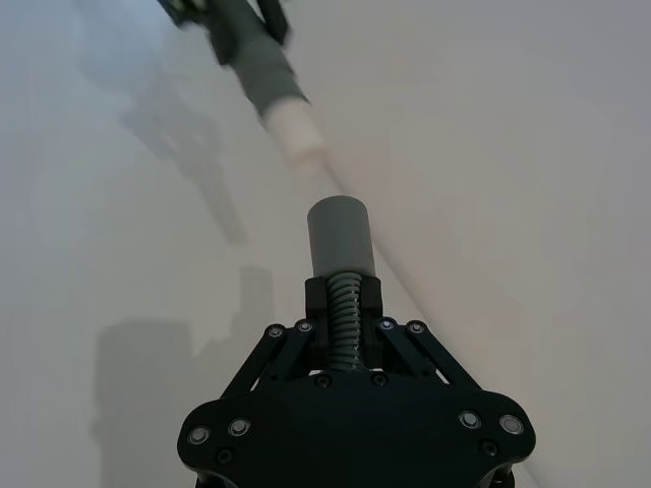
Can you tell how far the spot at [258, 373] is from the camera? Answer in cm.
13.2 cm.

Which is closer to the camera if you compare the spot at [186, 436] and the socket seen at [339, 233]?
The spot at [186, 436] is closer to the camera.

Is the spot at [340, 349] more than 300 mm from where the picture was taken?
Nope.

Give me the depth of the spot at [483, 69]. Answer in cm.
It's roughly 39.2 cm from the lens.

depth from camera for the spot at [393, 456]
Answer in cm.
It's roughly 9.6 cm from the lens.

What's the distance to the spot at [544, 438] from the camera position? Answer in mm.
Close to 375 mm.

